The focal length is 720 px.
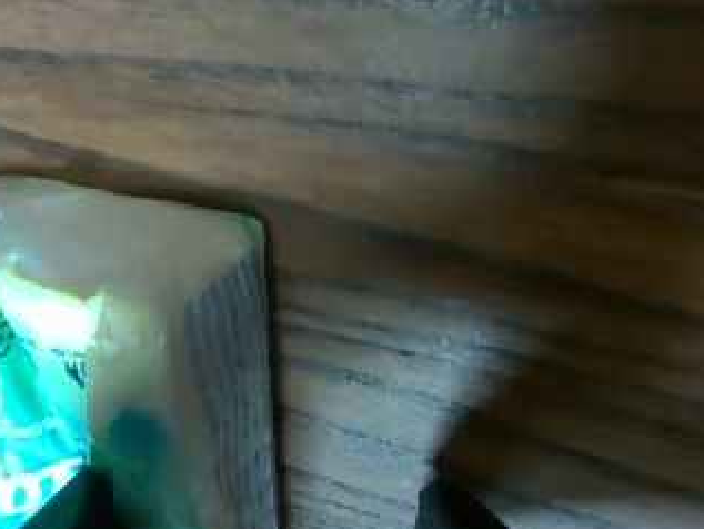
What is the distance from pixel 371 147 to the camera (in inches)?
3.15

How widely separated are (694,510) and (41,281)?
3.17 inches

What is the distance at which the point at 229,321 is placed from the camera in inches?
3.33

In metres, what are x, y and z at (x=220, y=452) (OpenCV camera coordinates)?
(-0.016, 0.023, 0.087)

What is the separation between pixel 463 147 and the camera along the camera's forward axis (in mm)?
77

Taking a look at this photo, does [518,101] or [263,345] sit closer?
[518,101]

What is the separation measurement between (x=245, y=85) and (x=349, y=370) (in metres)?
0.039

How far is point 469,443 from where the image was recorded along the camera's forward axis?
0.095 meters

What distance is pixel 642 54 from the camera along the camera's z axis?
0.227ft

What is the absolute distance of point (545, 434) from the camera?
91 mm

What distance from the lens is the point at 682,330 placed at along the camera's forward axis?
8.0 cm

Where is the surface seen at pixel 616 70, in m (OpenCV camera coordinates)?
(0.025, -0.018, 0.070)

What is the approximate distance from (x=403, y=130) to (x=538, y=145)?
1.4 centimetres

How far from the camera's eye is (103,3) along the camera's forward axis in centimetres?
8.0

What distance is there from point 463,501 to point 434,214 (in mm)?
33

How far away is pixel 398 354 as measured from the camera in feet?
0.300

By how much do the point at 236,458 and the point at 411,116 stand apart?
48 mm

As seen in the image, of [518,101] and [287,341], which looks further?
[287,341]

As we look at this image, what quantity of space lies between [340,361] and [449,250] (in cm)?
2.2

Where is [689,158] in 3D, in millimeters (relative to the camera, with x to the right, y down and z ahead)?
(32, -10, 72)
